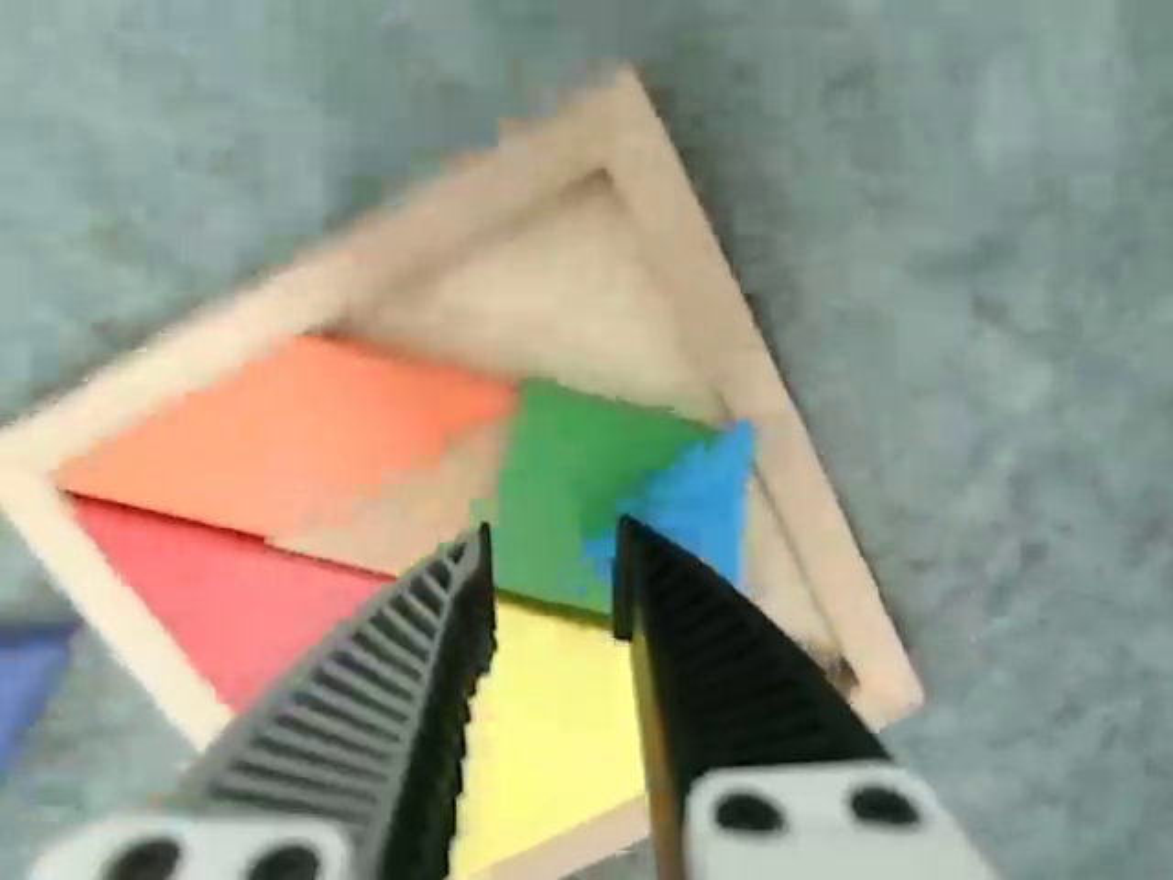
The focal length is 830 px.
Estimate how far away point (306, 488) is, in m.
0.137
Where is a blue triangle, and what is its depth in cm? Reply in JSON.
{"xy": [693, 503], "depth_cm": 13.2}
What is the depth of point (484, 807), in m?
0.162
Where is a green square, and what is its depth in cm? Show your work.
Position in the image: (583, 450)
Edge pixels: (567, 606), (620, 402)
Apparent span = √((620 - 567)² + (606 - 402)²) = 211 px
True span ≈ 3.6 cm
Depth = focal length · true span / apparent span = 830 · 3.6 / 211 = 14.2 cm
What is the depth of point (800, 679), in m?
0.093
